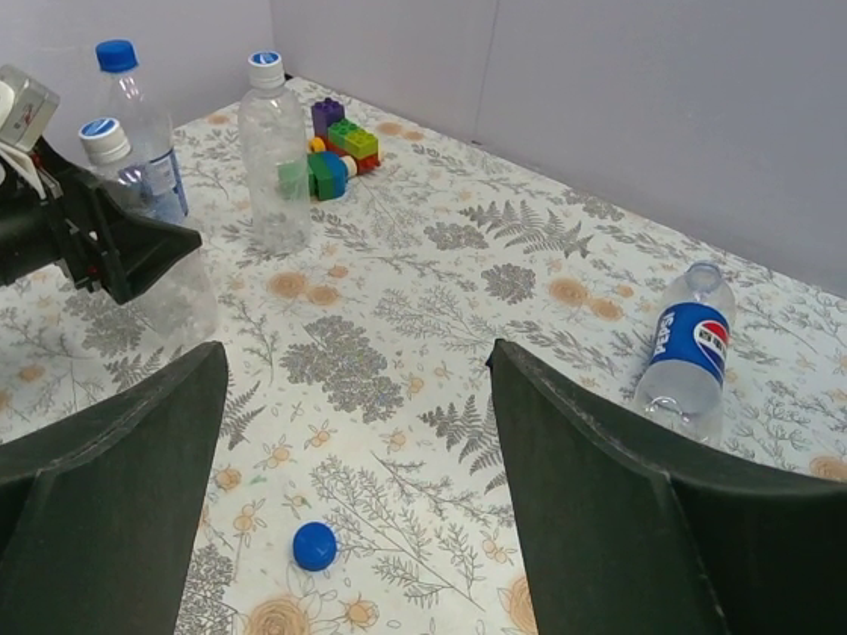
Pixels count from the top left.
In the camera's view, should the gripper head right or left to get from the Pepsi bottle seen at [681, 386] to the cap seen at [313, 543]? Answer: Left
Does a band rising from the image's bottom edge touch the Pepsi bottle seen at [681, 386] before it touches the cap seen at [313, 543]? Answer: No
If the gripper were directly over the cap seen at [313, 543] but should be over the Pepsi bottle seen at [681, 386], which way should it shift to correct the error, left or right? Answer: Right
